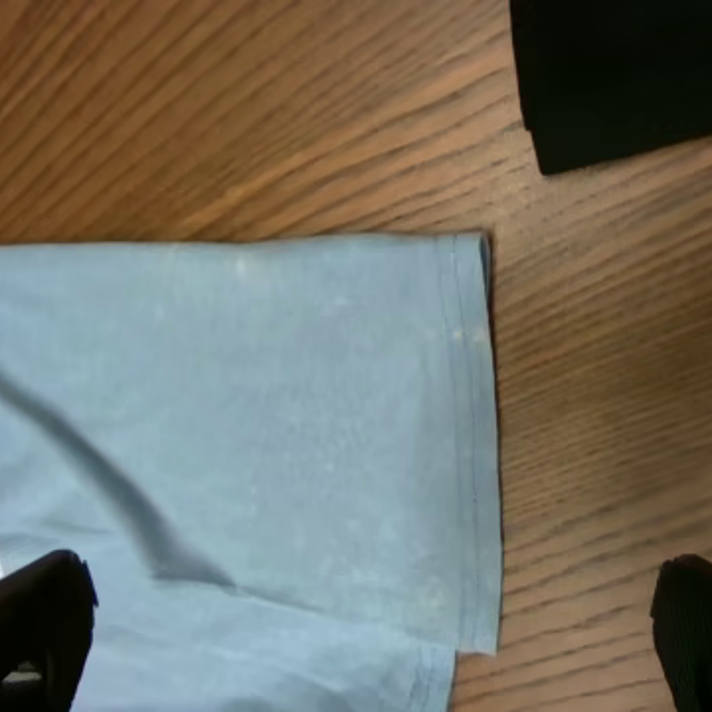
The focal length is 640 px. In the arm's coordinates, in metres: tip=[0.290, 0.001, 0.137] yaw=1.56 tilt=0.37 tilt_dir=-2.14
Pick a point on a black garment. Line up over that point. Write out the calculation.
Black garment: pixel (647, 72)
Spot straight below the gripper: (502, 361)
Gap right in the image ≈ 0.039 m
Gap up in the image ≈ 0.094 m
Image right, in the arm's axes = (cos(yaw), sin(yaw)) = (cos(1.56), sin(1.56)) = (0.011, 1.000)
Image up, in the arm's axes = (-sin(yaw), cos(yaw)) = (-1.000, 0.011)
Move = gap right × image right + gap up × image up = 0.039 × (0.011, 1.000) + 0.094 × (-1.000, 0.011) = (-0.094, 0.040) m
Goal = tip + move = (0.290, 0.001) + (-0.094, 0.040) = (0.196, 0.041) m
Length of the move = √((-0.094)² + 0.040²) = 0.102 m
Lined up to begin with (within 0.02 m)? 0.102 ≥ 0.02, so no
